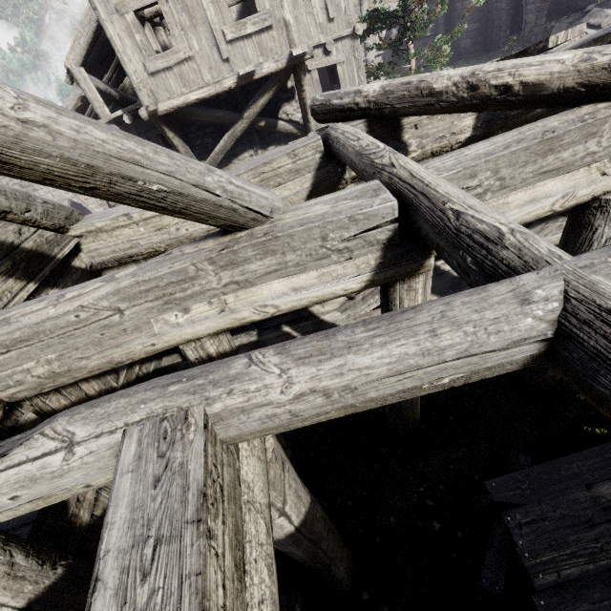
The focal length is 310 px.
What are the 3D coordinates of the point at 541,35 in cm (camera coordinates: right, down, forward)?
(1357, -1549, 1755)

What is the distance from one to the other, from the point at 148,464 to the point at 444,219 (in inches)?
84.9

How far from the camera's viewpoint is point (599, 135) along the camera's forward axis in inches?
104

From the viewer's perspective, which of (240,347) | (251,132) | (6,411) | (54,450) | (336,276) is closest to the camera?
(54,450)

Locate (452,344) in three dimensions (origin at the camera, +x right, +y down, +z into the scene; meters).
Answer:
(0.62, 0.16, 1.30)

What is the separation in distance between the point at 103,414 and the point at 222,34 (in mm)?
10538

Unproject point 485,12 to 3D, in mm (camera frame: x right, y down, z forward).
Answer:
(11993, -19500, 20359)

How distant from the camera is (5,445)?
161cm

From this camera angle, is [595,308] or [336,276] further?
[336,276]

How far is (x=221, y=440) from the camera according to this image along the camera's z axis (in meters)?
1.40

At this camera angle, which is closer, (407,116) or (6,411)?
(6,411)

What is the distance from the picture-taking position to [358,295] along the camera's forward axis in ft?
20.2

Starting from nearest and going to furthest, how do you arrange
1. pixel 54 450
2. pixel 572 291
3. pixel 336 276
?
pixel 572 291 < pixel 54 450 < pixel 336 276

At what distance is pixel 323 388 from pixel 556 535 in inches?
172

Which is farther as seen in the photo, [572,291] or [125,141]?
[125,141]

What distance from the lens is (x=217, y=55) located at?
8.54 meters

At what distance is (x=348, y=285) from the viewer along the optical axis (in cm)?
279

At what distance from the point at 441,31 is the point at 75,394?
102 feet

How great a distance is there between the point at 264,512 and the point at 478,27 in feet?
99.1

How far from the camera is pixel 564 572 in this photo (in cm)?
340

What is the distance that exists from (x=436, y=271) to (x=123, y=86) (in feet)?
61.2

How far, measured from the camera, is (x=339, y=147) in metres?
3.95

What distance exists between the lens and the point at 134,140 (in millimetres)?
1944
